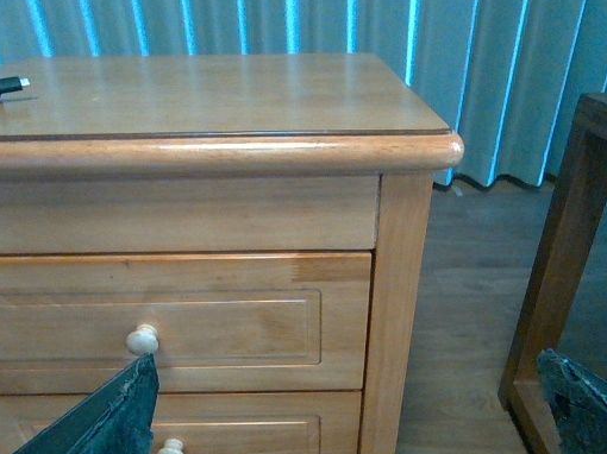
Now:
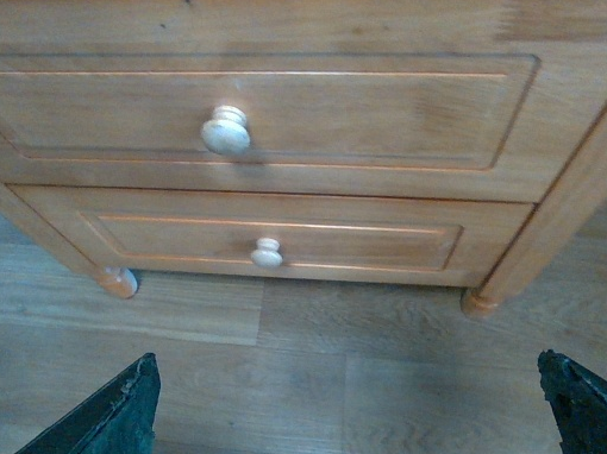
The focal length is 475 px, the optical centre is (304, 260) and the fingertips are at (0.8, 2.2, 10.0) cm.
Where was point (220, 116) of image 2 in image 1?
[140, 329]
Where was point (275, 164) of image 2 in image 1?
[177, 367]
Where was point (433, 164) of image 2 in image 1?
[282, 362]
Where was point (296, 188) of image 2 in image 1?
[193, 387]
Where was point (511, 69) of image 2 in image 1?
[307, 297]
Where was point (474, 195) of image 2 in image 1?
[317, 386]
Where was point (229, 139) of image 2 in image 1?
[144, 342]
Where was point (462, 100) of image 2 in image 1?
[287, 316]
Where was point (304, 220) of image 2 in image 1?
[200, 418]
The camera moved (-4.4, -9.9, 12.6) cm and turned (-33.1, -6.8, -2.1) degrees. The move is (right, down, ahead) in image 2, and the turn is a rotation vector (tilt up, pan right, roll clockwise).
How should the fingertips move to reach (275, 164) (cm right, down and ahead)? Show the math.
Same point in image 1: (177, 367)
Lens distortion: small
Corrected for the turn = (177, 367) rotated by (33.1, 6.8, 2.1) degrees = (235, 80)
Disparity in y = 80 − 164 = -84 px
Pixels from centre = 80 − 260 = -180 px
Depth = (focal length × move down − pixels from centre × move ahead) / disparity = (475 × (-9.9) − (-180) × 12.6) / (-84) = (-4702.5 − (-2268)) / (-84) = -2434.5 / (-84) = 29.0 cm
Right of the camera = (x − centre x) × depth / focal length = (275 − 304) × 29.0 / 475 = -1.8 cm
Down from the camera = (y − centre y) × depth / focal length = (164 − 260) × 29.0 / 475 = -5.9 cm
From the fingertips = (right, down, depth) − fingertips = (-1.8, -5.9, 29.0) − (0.8, 2.2, 10.0) = (-2.6, -8.1, 19.0) cm
Between the fingers? no
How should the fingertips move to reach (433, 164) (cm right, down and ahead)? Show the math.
Same point in image 1: (282, 362)
Lens distortion: small
Corrected for the turn = (282, 362) rotated by (33.1, 6.8, 2.1) degrees = (342, 78)
Disparity in x = 342 − 433 = -91 px
Pixels from centre = 342 − 304 = 38 px
Depth = (focal length × move right − pixels from centre × move ahead) / disparity = (475 × (-4.4) − 38 × 12.6) / (-91) = (-2090 − 478.8) / (-91) = -2568.8 / (-91) = 28.2 cm
Right of the camera = (x − centre x) × depth / focal length = (433 − 304) × 28.2 / 475 = 7.7 cm
Down from the camera = (y − centre y) × depth / focal length = (164 − 260) × 28.2 / 475 = -5.7 cm
From the fingertips = (right, down, depth) − fingertips = (7.7, -5.7, 28.2) − (0.8, 2.2, 10.0) = (6.9, -7.9, 18.2) cm
Between the fingers? no
